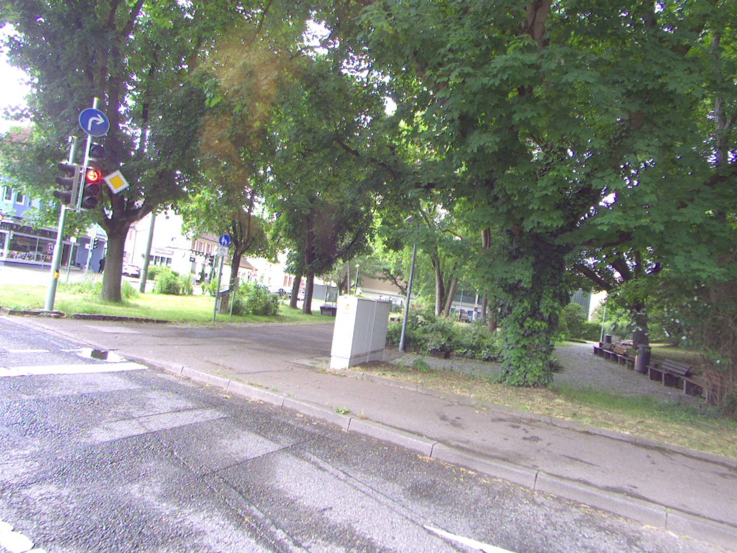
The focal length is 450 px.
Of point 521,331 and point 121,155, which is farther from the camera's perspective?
point 121,155

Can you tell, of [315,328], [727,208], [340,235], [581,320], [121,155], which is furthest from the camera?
[581,320]

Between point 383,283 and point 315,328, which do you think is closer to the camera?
point 315,328

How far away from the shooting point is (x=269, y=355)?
379 inches

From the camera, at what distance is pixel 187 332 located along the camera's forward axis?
1184 cm

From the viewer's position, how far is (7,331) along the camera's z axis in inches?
328

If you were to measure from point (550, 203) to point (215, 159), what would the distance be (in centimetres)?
927

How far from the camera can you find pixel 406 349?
1440 cm

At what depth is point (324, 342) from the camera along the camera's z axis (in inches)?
553

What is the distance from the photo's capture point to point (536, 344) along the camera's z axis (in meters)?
8.41

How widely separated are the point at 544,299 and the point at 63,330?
9.28m

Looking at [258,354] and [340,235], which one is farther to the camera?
[340,235]

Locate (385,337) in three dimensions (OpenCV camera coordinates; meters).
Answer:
(0.40, 1.35, 10.38)

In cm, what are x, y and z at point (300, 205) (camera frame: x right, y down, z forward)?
(-321, -318, 2152)

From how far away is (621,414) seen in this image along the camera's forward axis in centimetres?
744

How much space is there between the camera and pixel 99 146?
13.3 m

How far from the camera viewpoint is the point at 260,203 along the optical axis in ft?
100

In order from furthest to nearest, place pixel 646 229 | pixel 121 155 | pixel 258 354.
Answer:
1. pixel 121 155
2. pixel 258 354
3. pixel 646 229

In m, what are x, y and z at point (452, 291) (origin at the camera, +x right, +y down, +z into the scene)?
(7.67, 1.31, 41.57)

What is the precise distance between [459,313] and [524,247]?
175 ft

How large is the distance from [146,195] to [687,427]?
1514cm

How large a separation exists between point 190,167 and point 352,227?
11820 mm

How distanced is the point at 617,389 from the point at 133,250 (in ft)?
199
